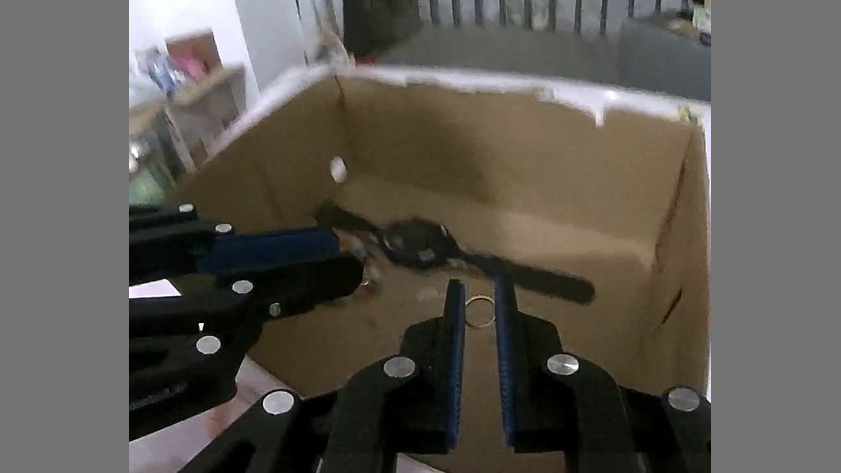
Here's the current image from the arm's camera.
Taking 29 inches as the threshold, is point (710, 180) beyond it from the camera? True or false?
False.
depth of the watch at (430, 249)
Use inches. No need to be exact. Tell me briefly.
Roughly 12 inches from the viewpoint.
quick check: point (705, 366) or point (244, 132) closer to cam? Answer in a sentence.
Point (705, 366) is in front.
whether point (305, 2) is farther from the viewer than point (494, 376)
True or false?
True.
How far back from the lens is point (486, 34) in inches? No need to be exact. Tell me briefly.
78 inches.
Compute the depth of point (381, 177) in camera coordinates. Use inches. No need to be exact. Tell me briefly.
15 inches or so.
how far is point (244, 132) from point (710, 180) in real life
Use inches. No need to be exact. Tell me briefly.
Looks like 16 inches.
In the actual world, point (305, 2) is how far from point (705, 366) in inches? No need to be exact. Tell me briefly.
Somewhere around 59 inches.
